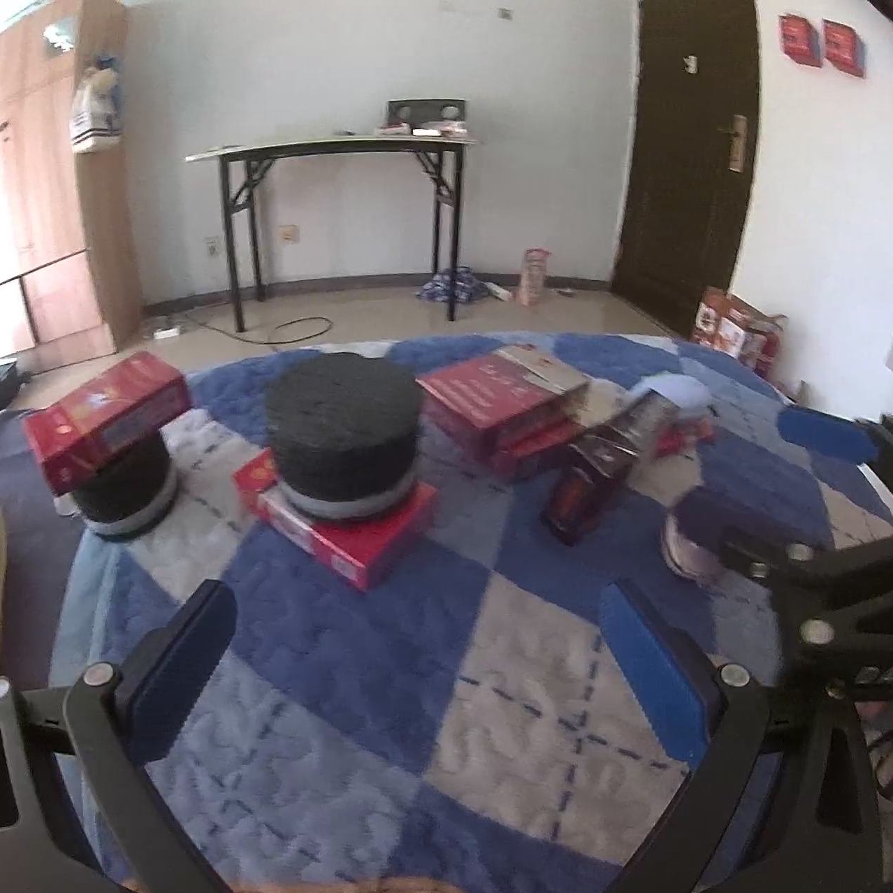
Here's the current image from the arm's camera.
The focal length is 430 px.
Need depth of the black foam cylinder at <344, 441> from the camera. 152 millimetres
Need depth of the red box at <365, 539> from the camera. 176 millimetres
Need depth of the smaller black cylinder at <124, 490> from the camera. 177 millimetres
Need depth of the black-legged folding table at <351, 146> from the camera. 1166 millimetres
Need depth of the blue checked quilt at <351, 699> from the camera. 150 millimetres
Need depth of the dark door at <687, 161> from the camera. 1250 millimetres
